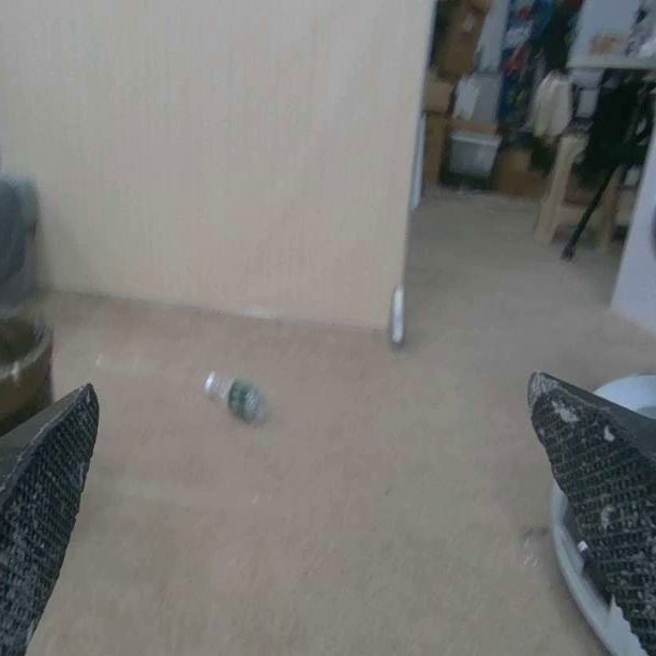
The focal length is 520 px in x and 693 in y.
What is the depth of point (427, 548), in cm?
87.1
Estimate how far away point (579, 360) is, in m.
1.57
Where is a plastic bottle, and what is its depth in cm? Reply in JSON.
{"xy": [237, 396], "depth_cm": 115.3}
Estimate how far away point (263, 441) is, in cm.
110.5
